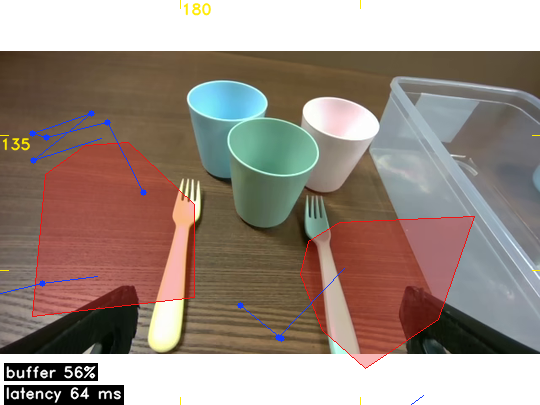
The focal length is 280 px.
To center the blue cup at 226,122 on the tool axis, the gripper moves 39 mm left and 30 mm up.
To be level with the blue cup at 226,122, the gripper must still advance 178 mm.
